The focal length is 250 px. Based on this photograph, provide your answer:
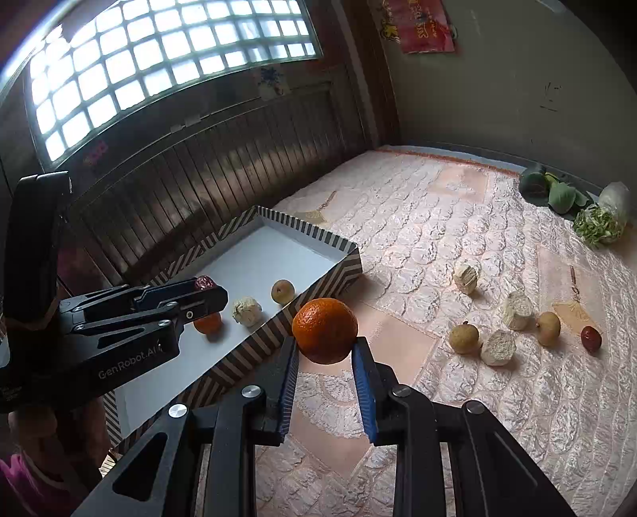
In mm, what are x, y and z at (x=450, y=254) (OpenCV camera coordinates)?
(146, -31, 246)

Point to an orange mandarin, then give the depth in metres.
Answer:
[325,330], 0.111 metres

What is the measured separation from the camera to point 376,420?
0.07 m

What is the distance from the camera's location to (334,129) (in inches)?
21.23

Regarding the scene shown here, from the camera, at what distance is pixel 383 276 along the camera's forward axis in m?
0.25

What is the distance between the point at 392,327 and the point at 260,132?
17.50 inches

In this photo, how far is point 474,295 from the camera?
201 mm

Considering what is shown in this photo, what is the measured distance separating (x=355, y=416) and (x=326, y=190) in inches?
15.43

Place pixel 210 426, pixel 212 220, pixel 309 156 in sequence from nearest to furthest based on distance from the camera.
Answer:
pixel 210 426 < pixel 212 220 < pixel 309 156

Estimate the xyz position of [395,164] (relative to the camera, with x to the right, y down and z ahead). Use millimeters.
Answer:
(163, -258, 473)

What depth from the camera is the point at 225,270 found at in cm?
33.2

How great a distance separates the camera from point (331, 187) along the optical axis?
44.7cm

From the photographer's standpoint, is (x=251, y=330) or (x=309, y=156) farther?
(x=309, y=156)

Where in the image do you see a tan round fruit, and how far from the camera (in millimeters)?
(283, 292), 240 millimeters

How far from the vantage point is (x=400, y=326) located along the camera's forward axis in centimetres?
20.1

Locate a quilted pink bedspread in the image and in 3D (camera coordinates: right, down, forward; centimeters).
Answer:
(458, 222), at (18.4, -8.0, 28.3)

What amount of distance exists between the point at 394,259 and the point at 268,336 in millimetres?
158

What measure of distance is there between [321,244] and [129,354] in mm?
234

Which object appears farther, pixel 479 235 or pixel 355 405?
pixel 479 235

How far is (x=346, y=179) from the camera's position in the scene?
1.505ft
